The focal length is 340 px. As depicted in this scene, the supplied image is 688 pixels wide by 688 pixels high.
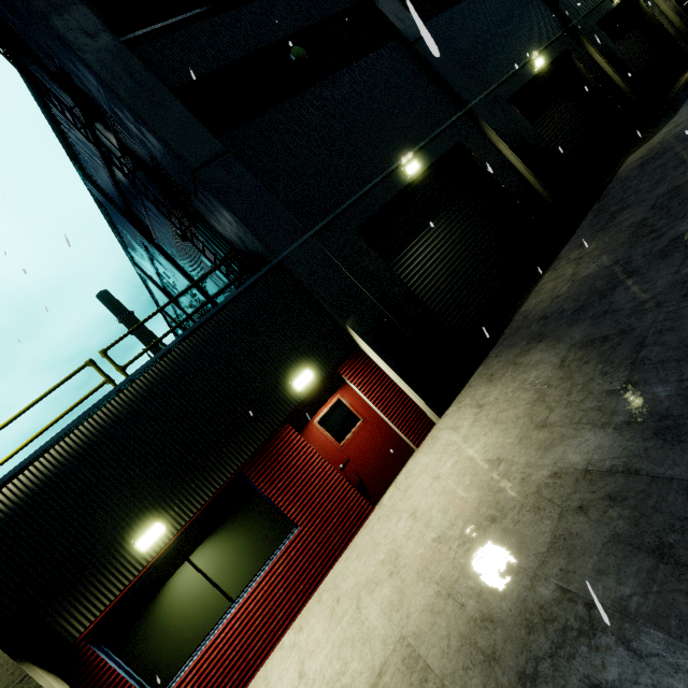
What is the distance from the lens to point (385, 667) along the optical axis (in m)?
3.79

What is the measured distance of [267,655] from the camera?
18.9 ft

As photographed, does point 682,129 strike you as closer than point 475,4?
Yes

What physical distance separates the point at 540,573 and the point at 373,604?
245 cm

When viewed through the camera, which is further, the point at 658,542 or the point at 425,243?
the point at 425,243

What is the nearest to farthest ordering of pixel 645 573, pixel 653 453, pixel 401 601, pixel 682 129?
pixel 645 573 → pixel 653 453 → pixel 401 601 → pixel 682 129

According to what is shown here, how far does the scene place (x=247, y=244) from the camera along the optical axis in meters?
7.82

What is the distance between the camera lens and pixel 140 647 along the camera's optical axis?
538cm

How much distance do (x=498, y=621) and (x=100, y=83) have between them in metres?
11.1

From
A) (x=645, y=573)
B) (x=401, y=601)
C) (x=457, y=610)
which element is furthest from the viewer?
(x=401, y=601)

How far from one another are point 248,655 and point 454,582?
4081 millimetres

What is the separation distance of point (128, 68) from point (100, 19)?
175cm

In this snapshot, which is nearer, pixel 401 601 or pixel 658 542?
pixel 658 542

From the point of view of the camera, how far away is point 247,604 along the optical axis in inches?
229

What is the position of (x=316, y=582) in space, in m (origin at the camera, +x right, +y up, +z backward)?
(-0.50, -4.31, -6.23)

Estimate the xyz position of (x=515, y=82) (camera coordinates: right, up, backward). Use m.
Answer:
(5.82, 8.89, -11.68)

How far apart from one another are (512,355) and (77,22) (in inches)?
451

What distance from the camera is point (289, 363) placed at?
703 centimetres

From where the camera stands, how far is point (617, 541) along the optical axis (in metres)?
2.98

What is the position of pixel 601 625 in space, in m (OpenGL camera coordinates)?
(1.96, -2.14, -2.62)

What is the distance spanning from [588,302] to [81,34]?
455 inches

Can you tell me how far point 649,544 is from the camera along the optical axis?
279 centimetres

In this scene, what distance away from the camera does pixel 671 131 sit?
1069 centimetres
